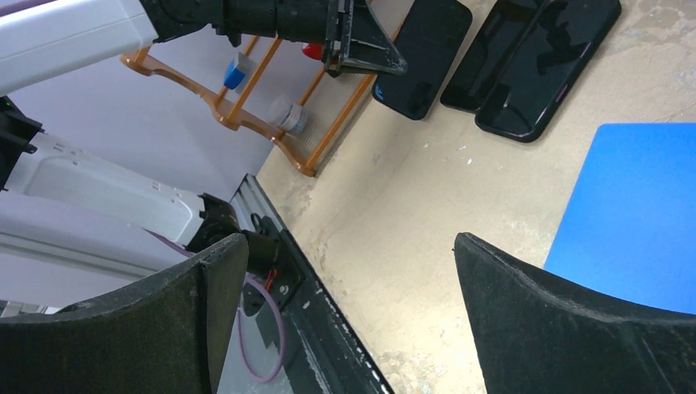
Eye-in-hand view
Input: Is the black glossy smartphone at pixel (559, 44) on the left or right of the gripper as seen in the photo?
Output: Right
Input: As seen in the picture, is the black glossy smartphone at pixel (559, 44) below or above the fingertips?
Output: Above
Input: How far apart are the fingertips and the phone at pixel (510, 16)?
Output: 0.381 meters
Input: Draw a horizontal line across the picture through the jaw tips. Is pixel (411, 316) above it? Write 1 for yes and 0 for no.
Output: 0
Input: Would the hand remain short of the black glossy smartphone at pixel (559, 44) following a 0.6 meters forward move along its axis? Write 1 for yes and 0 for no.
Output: 0
